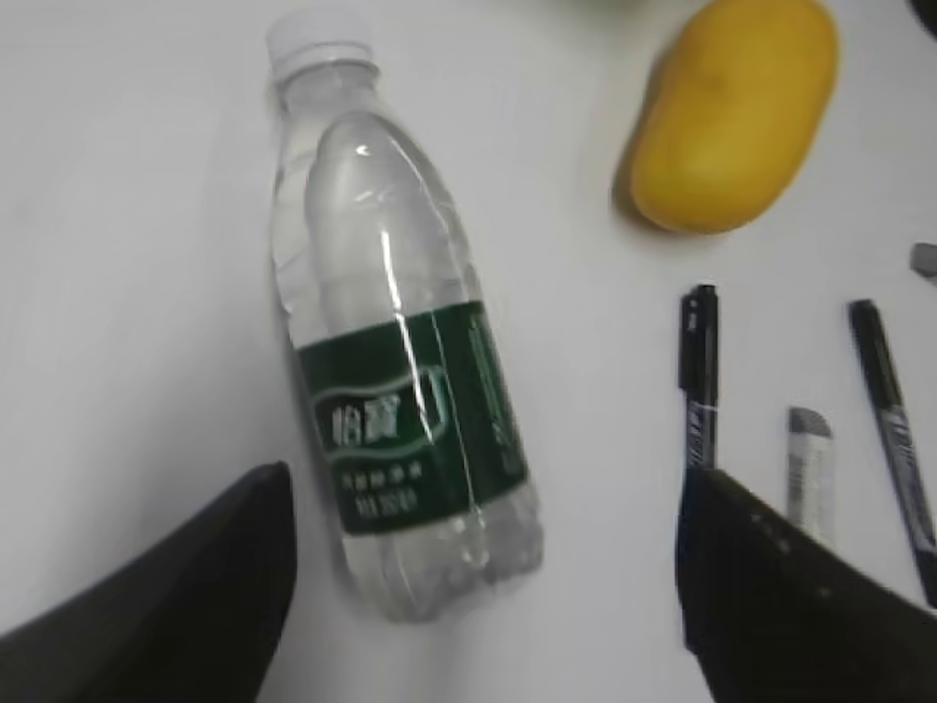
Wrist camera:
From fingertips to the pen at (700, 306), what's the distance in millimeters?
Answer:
196mm
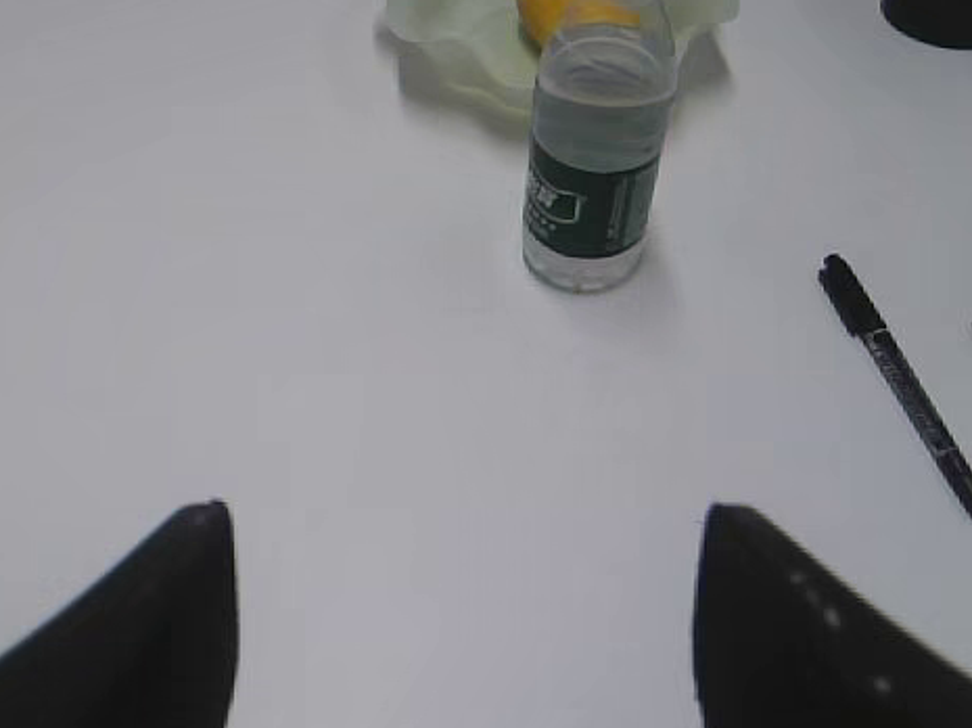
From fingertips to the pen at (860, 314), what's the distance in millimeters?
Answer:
394mm
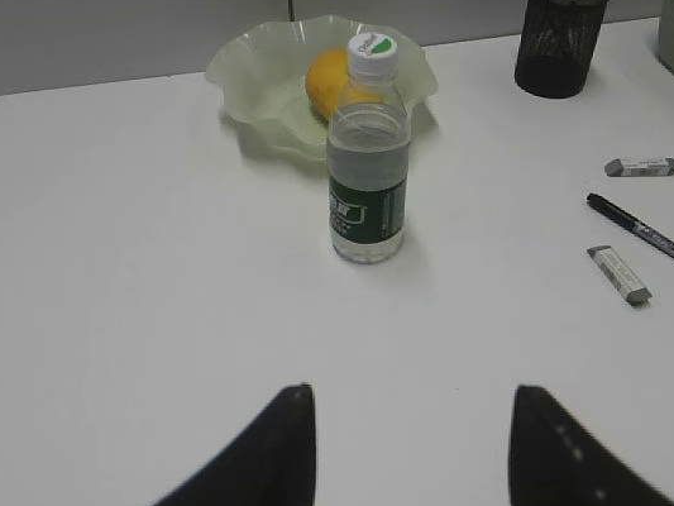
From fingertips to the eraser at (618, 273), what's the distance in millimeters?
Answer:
395mm
